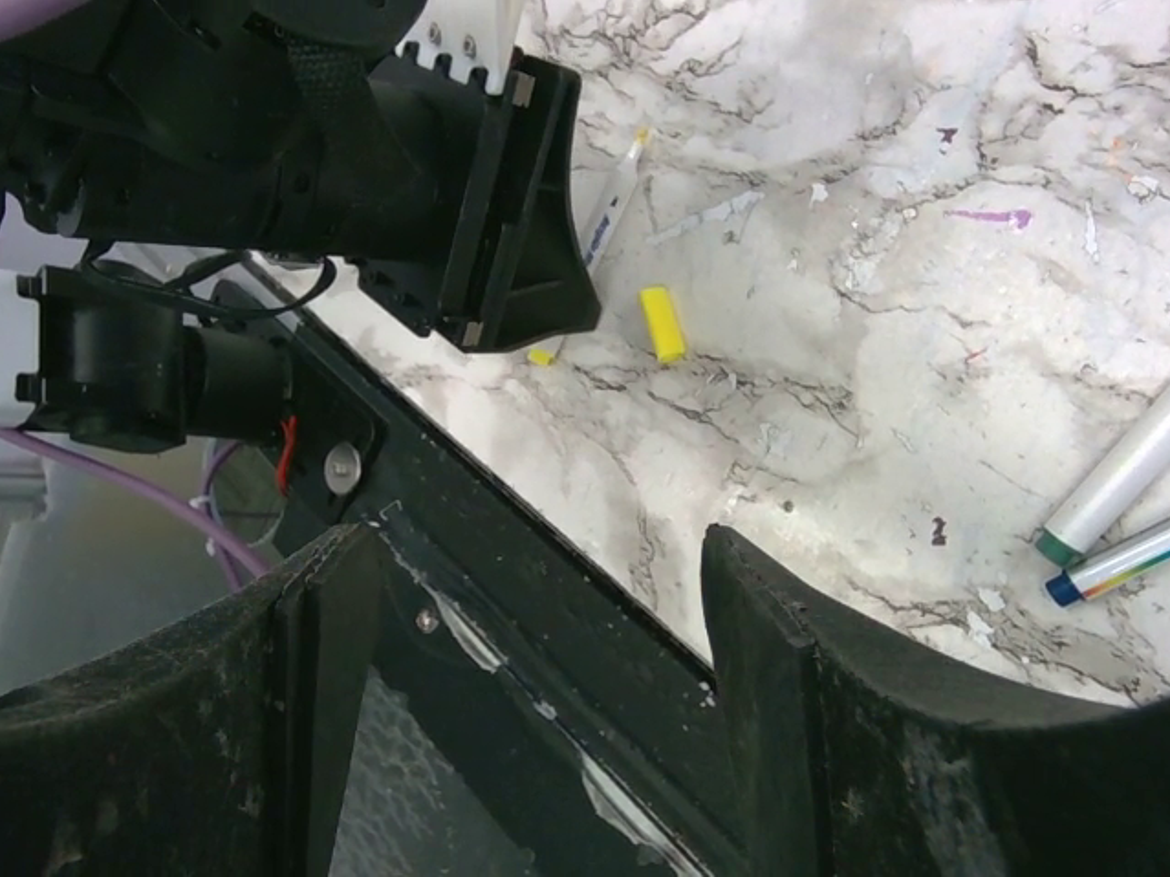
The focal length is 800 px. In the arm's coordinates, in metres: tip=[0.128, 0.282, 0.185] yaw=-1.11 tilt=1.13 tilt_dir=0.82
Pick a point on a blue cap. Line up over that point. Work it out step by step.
Blue cap: pixel (1059, 584)
Where the gripper would land: (838, 544)
Gap right in the image ≈ 0.069 m
Gap up in the image ≈ -0.013 m
Image right, in the arm's axes = (cos(yaw), sin(yaw)) = (cos(-1.11), sin(-1.11)) = (0.445, -0.896)
Image up, in the arm's axes = (-sin(yaw), cos(yaw)) = (0.896, 0.445)
Move = gap right × image right + gap up × image up = 0.069 × (0.445, -0.896) + (-0.013) × (0.896, 0.445) = (0.019, -0.068) m
Target = tip + move = (0.128, 0.282) + (0.019, -0.068) = (0.147, 0.214) m
Distance to move = √(0.019² + (-0.068)²) = 0.071 m
Already lined up (within 0.02 m)? 0.071 ≥ 0.02, so no
